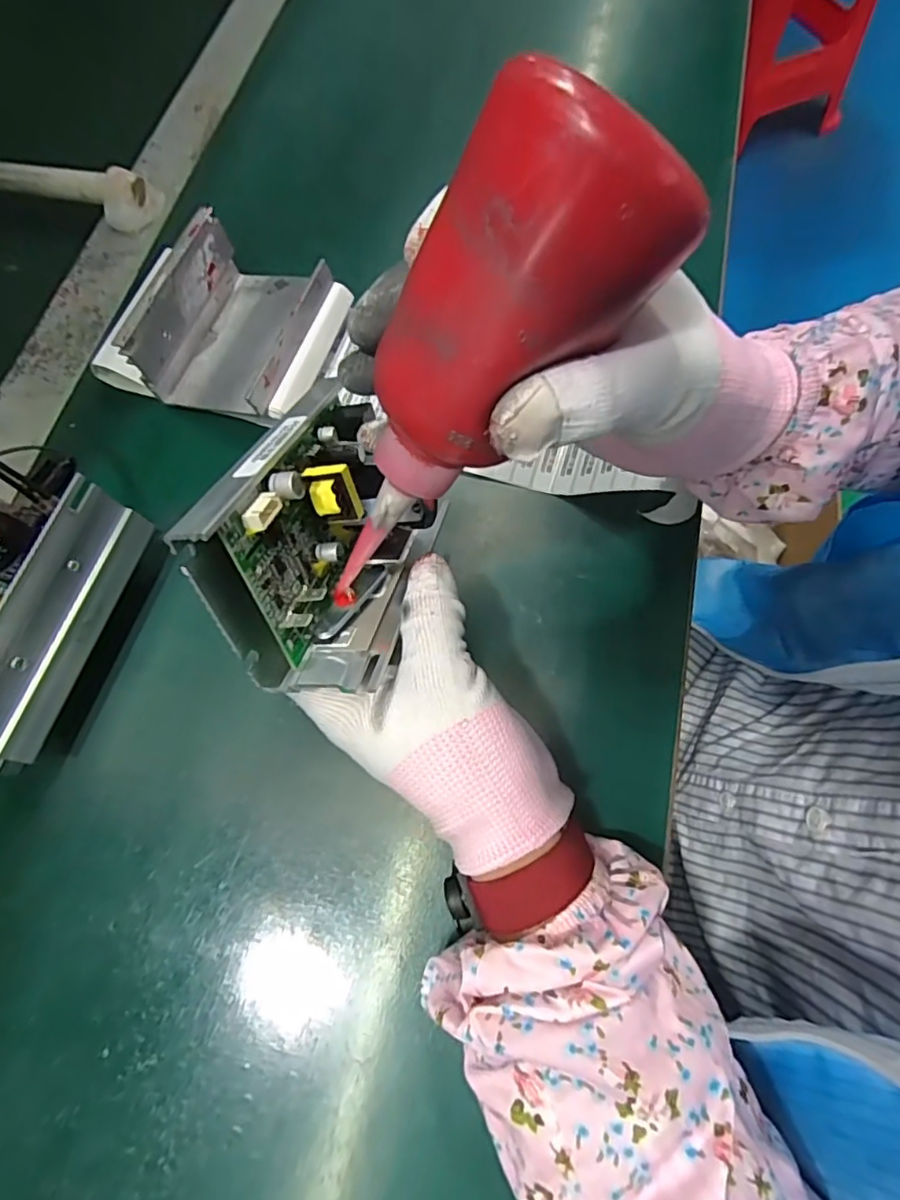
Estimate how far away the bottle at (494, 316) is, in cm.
18.4
